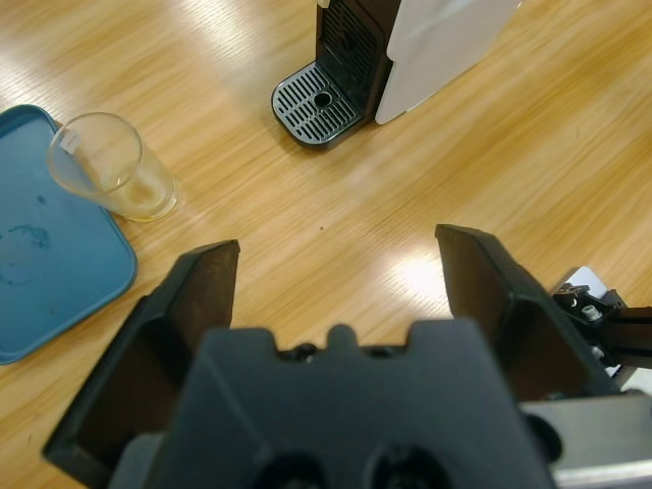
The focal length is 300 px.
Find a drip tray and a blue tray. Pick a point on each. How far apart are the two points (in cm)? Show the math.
Drip tray: pixel (313, 109), depth: about 32.6 cm
Blue tray: pixel (66, 257), depth: about 30.1 cm
Difference in the image plane: about 29.4 cm
Depth difference = 32.6 - 30.1 = 2.5 cm
Distance = sqrt(difference in the image plane^2 + depth difference^2) = sqrt(29.4^2 + 2.5^2) = 29.5 cm
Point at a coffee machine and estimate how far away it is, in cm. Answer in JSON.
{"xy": [388, 53], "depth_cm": 24.3}
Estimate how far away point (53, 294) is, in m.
0.29
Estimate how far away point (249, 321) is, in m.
0.31
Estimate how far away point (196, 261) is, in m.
0.09
